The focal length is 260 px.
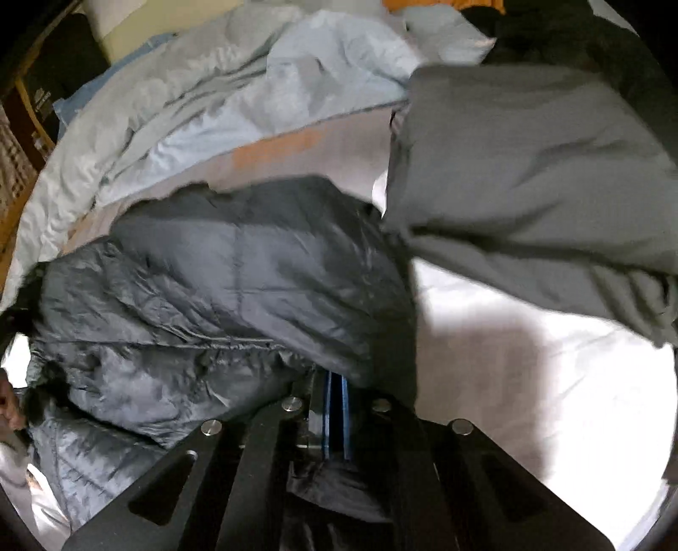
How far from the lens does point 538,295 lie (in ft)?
0.415

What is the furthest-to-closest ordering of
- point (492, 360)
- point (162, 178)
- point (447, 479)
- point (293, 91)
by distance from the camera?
1. point (162, 178)
2. point (293, 91)
3. point (492, 360)
4. point (447, 479)

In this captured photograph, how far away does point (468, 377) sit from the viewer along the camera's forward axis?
0.123 m

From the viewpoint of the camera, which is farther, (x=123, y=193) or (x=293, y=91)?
(x=123, y=193)

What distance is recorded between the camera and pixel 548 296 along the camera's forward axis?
123mm

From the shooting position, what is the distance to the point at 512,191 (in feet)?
0.326

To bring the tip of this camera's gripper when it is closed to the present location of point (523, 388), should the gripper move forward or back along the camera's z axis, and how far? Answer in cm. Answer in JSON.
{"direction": "back", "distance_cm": 2.0}

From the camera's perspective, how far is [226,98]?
0.305m

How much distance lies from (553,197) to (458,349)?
0.320ft

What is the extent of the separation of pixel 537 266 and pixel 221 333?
7.52 inches

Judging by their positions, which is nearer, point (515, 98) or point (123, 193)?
point (515, 98)

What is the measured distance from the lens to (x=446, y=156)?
0.113 m

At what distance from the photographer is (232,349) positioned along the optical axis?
139 millimetres

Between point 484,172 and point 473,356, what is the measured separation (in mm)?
99

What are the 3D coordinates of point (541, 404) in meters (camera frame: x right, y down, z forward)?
(0.113, 0.066, 0.100)

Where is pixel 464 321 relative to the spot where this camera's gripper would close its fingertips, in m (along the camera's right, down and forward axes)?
(0.073, -0.016, 0.011)

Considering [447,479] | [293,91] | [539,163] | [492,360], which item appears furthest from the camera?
[293,91]

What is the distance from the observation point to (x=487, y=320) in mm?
136

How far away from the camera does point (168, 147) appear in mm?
342

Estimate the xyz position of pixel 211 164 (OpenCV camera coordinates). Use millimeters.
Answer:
(-187, -179, 322)

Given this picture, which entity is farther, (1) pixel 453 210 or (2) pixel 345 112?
(2) pixel 345 112

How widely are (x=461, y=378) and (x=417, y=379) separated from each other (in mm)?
25

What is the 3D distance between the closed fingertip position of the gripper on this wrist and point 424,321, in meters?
0.055

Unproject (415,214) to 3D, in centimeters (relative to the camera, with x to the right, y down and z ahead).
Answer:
(4.0, -3.7, 12.9)

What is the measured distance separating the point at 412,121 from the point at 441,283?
102mm

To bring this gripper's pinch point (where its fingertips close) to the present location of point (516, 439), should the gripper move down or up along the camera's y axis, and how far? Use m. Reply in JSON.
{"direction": "down", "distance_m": 0.045}
